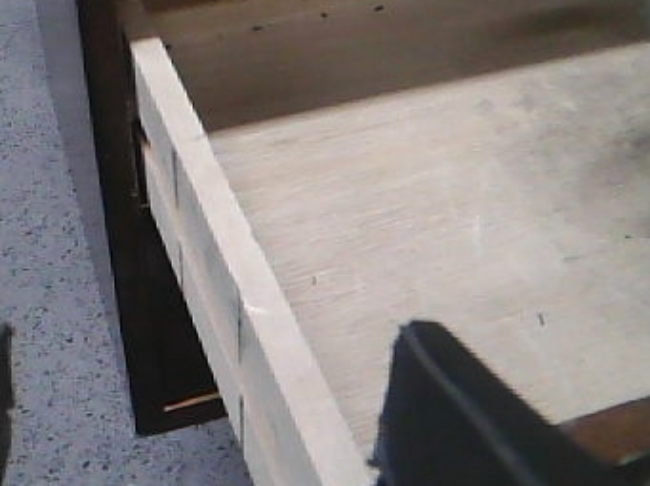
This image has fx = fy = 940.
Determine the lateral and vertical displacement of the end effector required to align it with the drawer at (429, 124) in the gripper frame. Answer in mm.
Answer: It's 81 millimeters right and 43 millimeters down.
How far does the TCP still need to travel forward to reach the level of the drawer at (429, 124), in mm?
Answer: 199 millimeters forward.
